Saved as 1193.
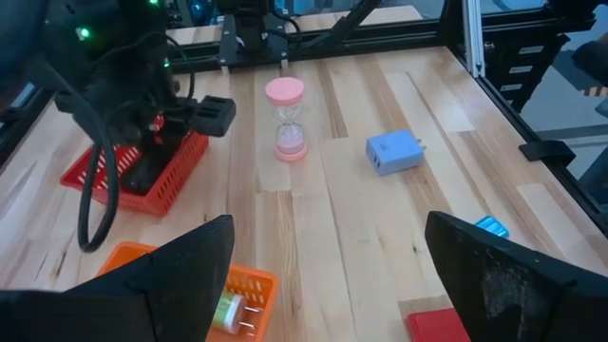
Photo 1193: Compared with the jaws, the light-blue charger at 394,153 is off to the right.
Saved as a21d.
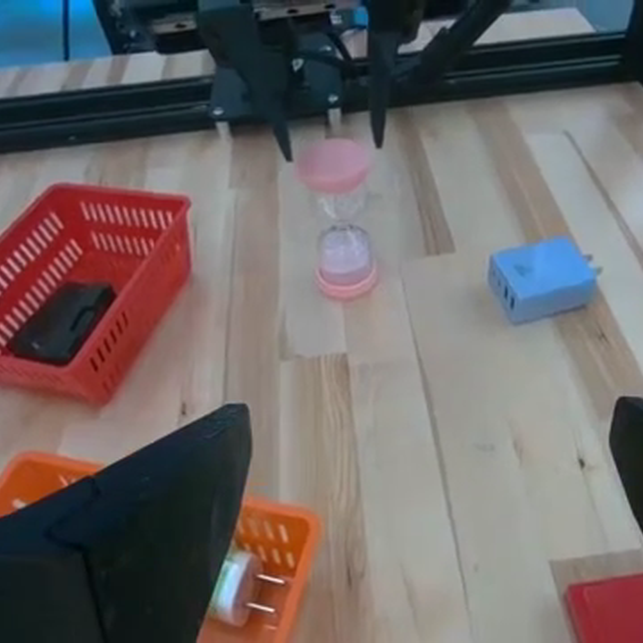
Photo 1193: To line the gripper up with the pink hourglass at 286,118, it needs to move 3.5 centimeters left.
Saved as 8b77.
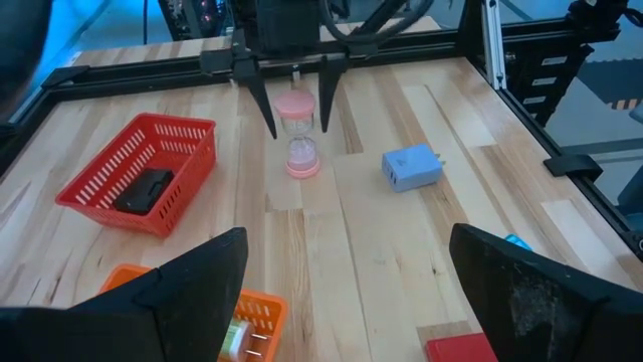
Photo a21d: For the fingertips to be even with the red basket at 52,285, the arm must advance 30.5 centimeters.
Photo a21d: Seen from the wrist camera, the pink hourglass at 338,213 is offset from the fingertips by 4.1 centimeters left.
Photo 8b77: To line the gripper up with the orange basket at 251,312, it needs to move 6.9 centimeters left.
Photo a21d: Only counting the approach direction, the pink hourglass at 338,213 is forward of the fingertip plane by 26.9 centimeters.
